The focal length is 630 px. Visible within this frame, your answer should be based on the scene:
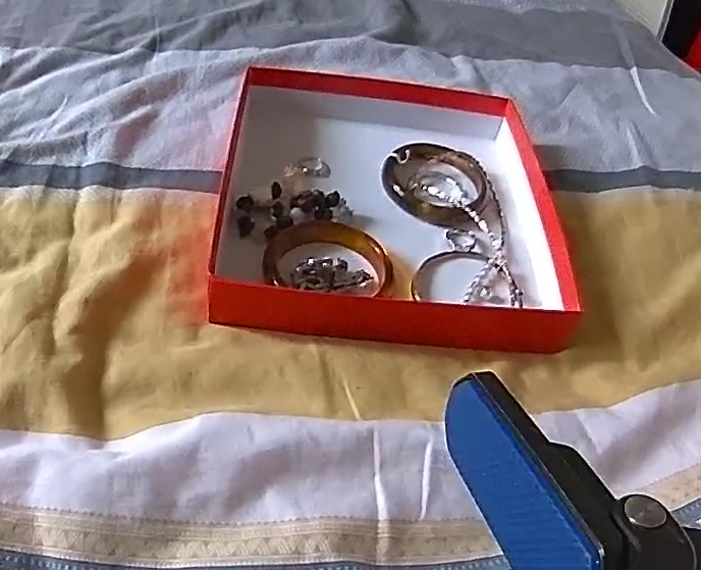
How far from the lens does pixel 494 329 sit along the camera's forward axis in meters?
0.331

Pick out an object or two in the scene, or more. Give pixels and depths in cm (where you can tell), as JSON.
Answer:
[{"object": "beaded string", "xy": [289, 211]}, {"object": "open box", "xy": [391, 308], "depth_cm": 31.6}]

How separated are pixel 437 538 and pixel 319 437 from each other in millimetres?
69

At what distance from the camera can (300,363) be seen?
1.018 feet

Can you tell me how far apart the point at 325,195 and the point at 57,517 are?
24.4 centimetres

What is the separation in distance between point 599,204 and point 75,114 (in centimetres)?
39.6

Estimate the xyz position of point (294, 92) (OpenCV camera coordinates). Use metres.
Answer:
(-0.038, -0.141, 0.447)

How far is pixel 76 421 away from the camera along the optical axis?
0.851 ft

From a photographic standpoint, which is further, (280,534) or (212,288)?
(212,288)

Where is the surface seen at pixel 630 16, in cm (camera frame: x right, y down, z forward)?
(41.6, -34.5, 76.8)

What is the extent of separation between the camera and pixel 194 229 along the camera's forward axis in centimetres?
36.2

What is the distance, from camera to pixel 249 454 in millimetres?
253

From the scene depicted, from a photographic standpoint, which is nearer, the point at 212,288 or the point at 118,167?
the point at 212,288

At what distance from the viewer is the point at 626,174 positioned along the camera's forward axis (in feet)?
1.540

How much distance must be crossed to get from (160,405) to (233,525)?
0.242 ft

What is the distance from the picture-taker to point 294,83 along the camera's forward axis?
0.442 metres

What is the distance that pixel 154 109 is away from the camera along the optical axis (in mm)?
440
